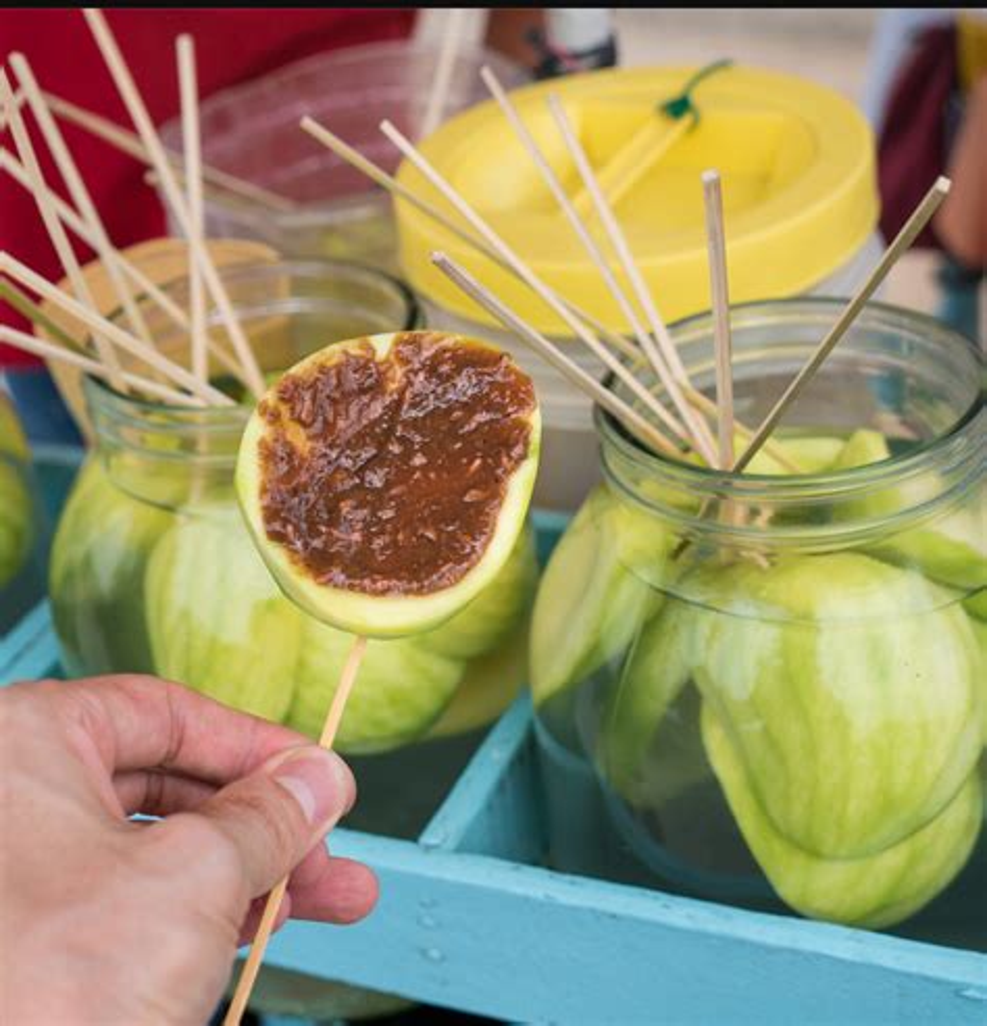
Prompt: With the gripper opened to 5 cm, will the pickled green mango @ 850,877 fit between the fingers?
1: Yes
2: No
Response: 2

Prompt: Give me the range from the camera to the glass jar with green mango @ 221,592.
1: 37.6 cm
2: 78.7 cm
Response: 2

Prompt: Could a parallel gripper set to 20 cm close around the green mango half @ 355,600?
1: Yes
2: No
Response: 1

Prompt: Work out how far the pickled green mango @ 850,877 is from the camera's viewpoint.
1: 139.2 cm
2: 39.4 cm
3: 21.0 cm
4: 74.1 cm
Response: 4

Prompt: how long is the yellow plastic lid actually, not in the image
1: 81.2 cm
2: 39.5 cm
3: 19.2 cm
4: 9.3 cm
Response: 3

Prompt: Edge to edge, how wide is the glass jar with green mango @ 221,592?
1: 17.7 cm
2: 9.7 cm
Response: 1

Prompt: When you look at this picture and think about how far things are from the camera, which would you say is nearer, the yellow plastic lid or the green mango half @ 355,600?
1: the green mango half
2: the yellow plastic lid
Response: 1

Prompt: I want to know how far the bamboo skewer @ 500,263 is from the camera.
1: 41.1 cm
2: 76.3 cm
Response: 2

